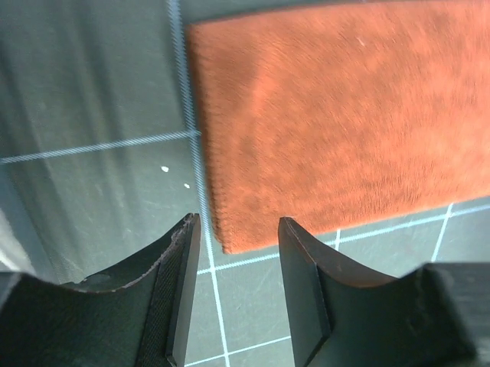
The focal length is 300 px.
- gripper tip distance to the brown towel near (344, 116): 9 centimetres
